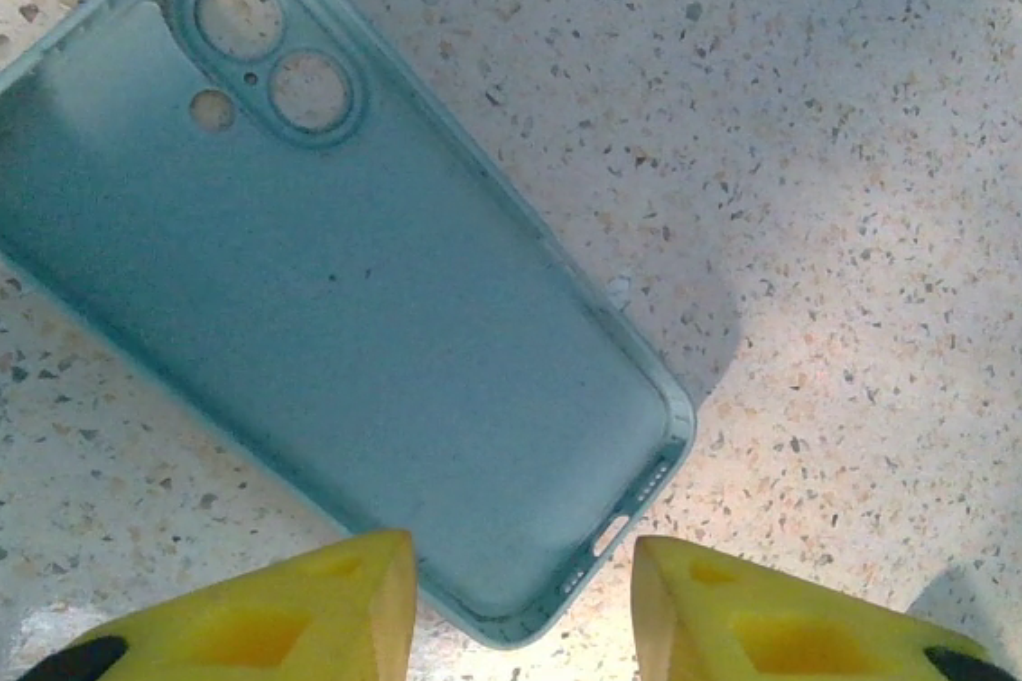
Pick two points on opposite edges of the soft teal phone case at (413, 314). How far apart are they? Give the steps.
Real span ≈ 15.4 cm
Opposite edges: (55, 28), (649, 503)
Span in pixels = √((649 - 55)² + (503 - 28)²) = 761 px
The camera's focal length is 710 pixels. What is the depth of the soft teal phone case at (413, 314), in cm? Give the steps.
Depth = focal length · real span / span in pixels = 710 · 15.4 / 761 = 14.4 cm
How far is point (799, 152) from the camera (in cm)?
18.7
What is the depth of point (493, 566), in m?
0.161
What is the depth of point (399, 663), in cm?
8.4
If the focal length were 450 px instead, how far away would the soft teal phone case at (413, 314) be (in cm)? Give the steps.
Depth = focal length · real span / span in pixels = 450 · 15.4 / 761 = 9.1 cm
